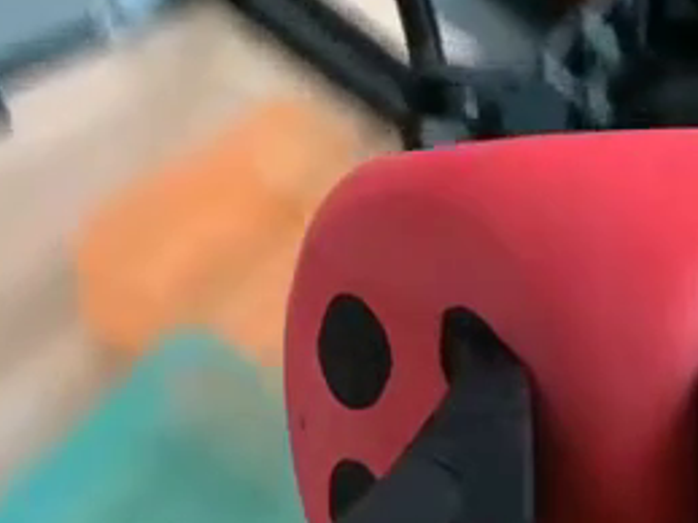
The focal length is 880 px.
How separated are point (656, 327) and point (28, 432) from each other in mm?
398

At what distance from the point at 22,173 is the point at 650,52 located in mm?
385

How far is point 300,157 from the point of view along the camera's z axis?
0.595 metres

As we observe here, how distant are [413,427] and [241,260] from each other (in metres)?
0.441

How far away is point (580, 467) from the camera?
0.088 meters

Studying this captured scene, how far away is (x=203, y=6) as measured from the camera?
0.699 meters

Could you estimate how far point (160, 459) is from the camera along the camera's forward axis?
448mm

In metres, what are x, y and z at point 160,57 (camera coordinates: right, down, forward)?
(-0.127, -0.142, 0.642)

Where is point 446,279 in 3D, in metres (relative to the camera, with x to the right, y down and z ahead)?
(0.012, 0.002, 0.105)

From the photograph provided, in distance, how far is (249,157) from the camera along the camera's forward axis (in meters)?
0.566

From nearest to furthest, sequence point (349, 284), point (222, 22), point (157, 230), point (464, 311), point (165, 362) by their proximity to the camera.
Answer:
point (464, 311)
point (349, 284)
point (165, 362)
point (157, 230)
point (222, 22)

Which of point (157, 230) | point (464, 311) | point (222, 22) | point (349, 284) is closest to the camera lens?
point (464, 311)

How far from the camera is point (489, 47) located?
2.518 m

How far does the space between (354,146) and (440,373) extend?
0.512 meters

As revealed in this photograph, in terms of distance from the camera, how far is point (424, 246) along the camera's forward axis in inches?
4.25

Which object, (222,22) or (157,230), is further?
(222,22)

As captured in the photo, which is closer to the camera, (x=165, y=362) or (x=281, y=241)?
(x=165, y=362)

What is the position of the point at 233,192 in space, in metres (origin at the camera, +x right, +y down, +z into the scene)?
(-0.069, -0.044, 0.575)

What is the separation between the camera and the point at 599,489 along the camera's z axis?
0.087m

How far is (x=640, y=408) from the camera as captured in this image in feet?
0.283

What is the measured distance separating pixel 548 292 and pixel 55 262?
17.55 inches

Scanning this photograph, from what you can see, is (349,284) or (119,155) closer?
(349,284)

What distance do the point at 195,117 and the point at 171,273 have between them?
142mm
